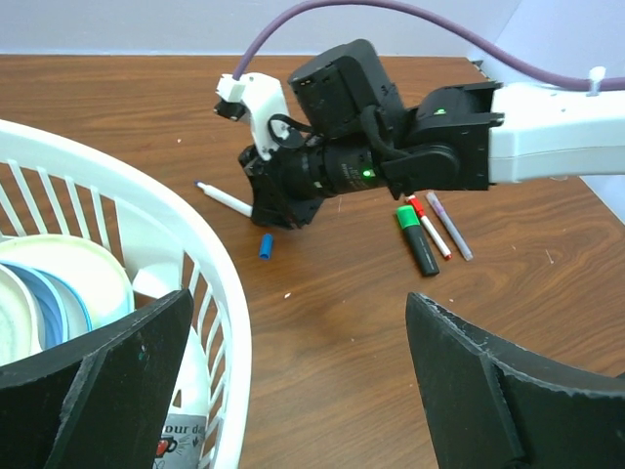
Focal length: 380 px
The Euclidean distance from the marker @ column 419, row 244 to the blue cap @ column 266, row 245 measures 205 millimeters.
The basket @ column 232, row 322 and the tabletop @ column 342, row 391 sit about 202 millimeters from each other.
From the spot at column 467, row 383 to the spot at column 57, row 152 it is 318 millimeters.
